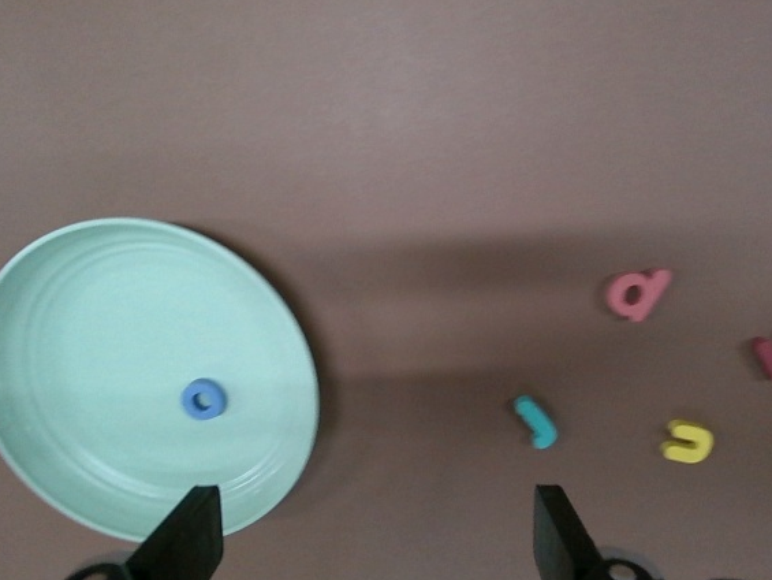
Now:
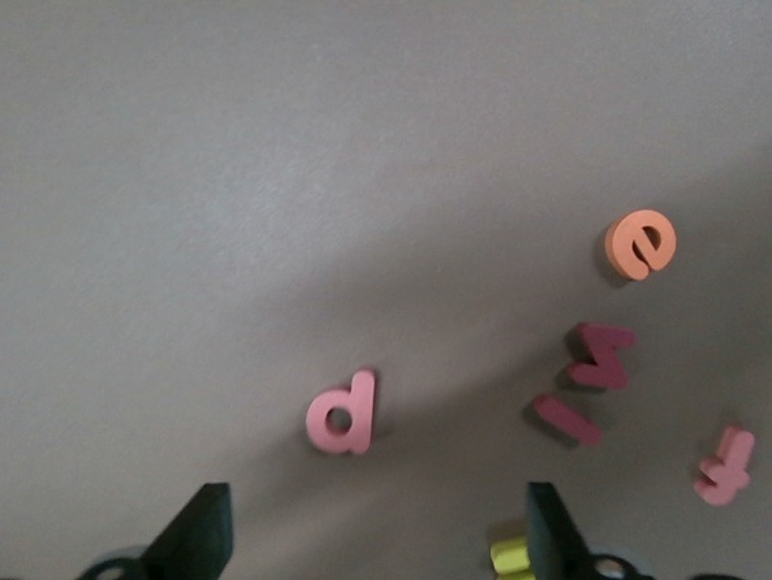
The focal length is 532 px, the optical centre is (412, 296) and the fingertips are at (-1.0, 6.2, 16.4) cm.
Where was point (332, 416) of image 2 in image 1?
[630, 290]
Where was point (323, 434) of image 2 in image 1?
[618, 299]
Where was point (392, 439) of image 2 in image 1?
[653, 321]
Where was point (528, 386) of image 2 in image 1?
[755, 327]
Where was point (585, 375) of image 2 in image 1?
out of view
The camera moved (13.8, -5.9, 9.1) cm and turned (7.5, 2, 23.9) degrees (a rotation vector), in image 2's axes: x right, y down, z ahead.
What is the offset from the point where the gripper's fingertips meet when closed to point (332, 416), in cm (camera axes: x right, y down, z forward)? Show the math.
In image 1: (630, 290)
Lens distortion: small
Corrected for the turn = (630, 290) rotated by (-7.5, -2, -23.9) degrees = (602, 275)
Shift in x = 602 - 332 = 270 px
Pixels from centre = 602 - 412 = 190 px
Depth = (focal length * move right - pixels from centre * move ahead) / shift = (532 * 13.8 - 190 * 9.1) / 270 = (7341.6 - 1729) / 270 = 5612.6 / 270 = 20.8 cm
Right of the camera = (x - centre x) * depth / focal length = (332 - 412) * 20.8 / 532 = -3.1 cm
Down from the camera = (y - centre y) * depth / focal length = (416 - 296) * 20.8 / 532 = 4.7 cm
From the fingertips = (right, down, depth) - fingertips = (-3.1, 4.7, 20.8) - (-1.0, 6.2, 16.4) = (-2.1, -1.5, 4.4) cm
Would closing now pinch that exact spot? no
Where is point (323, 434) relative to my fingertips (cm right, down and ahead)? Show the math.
In image 1: (618, 299)
Lens distortion: small
Corrected for the turn = (618, 299) rotated by (-7.5, -2, -23.9) degrees = (595, 287)
Shift in x = 595 - 323 = 272 px
Pixels from centre = 595 - 412 = 183 px
Depth = (focal length * move right - pixels from centre * move ahead) / shift = (532 * 13.8 - 183 * 9.1) / 272 = (7341.6 - 1665.3) / 272 = 5676.3 / 272 = 20.9 cm
Right of the camera = (x - centre x) * depth / focal length = (323 - 412) * 20.9 / 532 = -3.5 cm
Down from the camera = (y - centre y) * depth / focal length = (434 - 296) * 20.9 / 532 = 5.4 cm
From the fingertips = (right, down, depth) - fingertips = (-3.5, 5.4, 20.9) - (-1.0, 6.2, 16.4) = (-2.5, -0.8, 4.5) cm
Would closing now pinch that exact spot? no
